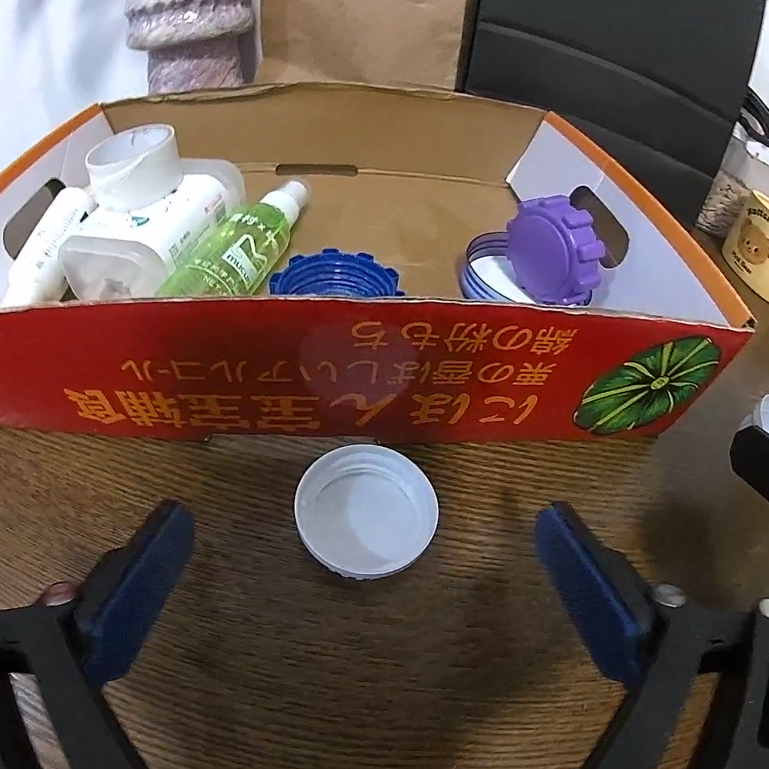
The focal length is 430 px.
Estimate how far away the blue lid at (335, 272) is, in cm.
17.6
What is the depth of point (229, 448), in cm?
14.4
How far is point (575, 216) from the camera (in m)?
0.163
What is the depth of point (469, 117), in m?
0.250
